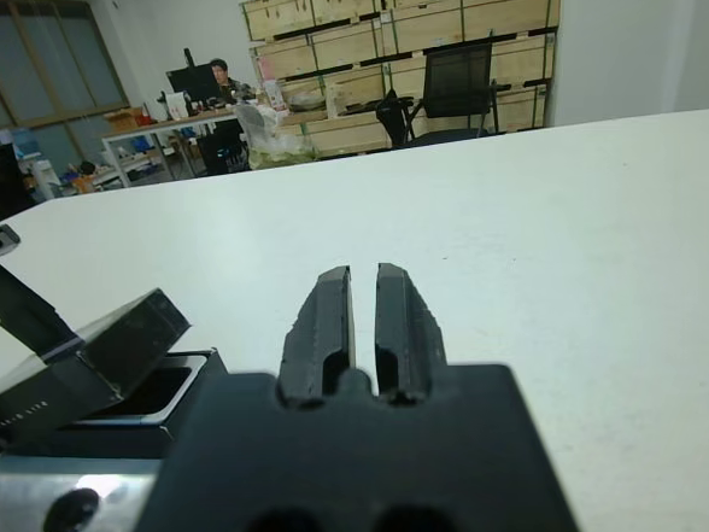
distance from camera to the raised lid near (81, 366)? About 14.3cm.
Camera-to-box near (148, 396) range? About 16.8cm.
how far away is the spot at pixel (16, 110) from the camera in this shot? About 337.9cm.
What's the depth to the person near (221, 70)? About 335.6cm.
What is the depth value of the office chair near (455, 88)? About 212.5cm.
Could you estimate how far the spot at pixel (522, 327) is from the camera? About 19.5cm.
